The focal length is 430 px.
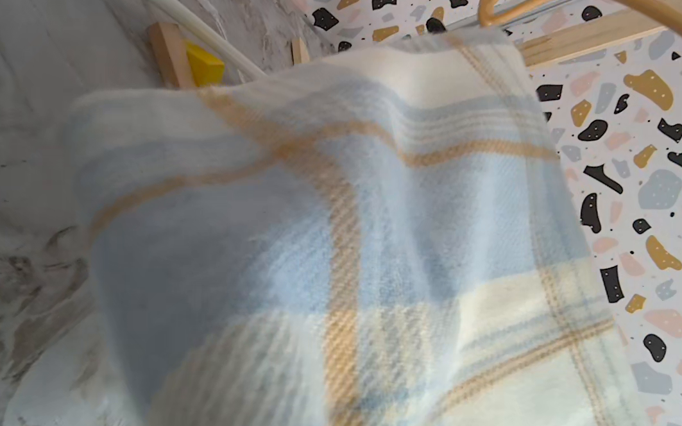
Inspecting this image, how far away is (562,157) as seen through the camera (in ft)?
2.45

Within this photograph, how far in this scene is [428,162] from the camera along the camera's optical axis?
0.19 m

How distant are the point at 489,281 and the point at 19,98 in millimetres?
252

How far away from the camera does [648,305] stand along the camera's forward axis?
27.18 inches

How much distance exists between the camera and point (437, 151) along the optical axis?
19.7 centimetres

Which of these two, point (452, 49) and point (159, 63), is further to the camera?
point (159, 63)

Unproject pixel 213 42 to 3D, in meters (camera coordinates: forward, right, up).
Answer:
(0.381, -0.114, 0.140)

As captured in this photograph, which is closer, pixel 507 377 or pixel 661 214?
pixel 507 377

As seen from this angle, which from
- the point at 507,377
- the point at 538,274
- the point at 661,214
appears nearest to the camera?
the point at 507,377

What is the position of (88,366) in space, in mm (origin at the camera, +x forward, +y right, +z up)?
(223, -141, -80)

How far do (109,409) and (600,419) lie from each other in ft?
0.84

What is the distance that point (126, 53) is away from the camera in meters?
0.30

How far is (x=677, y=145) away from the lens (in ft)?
2.30

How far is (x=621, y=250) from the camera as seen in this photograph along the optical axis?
709 mm

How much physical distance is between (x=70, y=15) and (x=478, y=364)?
29.8 cm

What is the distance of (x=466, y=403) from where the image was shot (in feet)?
0.54

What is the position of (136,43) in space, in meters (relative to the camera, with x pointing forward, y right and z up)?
(0.313, -0.152, 0.116)

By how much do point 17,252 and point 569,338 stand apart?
274mm

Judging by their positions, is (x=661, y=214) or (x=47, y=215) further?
(x=661, y=214)

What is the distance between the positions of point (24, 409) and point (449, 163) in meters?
0.23

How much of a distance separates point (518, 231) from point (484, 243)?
0.102ft

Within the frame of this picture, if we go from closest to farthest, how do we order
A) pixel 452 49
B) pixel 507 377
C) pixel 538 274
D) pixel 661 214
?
1. pixel 507 377
2. pixel 538 274
3. pixel 452 49
4. pixel 661 214

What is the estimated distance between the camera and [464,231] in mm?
182
